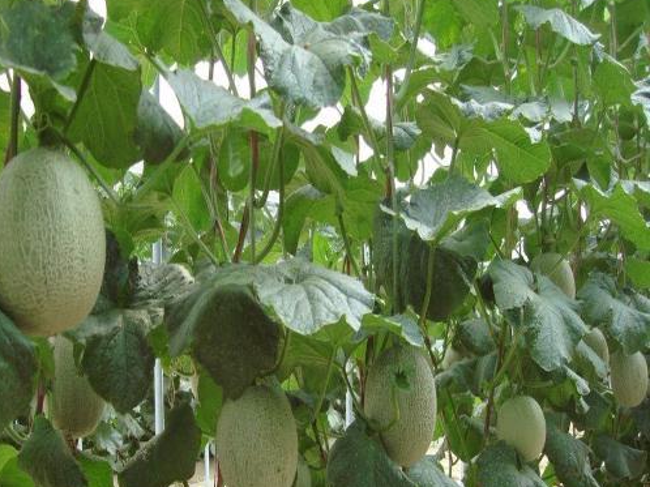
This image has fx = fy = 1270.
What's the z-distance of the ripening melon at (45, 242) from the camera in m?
Its depth is about 1.32 m.
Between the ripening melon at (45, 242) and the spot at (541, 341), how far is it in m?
It's about 0.98 m.
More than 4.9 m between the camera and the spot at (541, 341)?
nope
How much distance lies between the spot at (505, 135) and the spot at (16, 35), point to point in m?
I get 0.92 m.
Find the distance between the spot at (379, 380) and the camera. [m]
The camera is 1.85 m from the spot at (379, 380).
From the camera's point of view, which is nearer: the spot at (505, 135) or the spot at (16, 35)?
The spot at (16, 35), by the look of it.
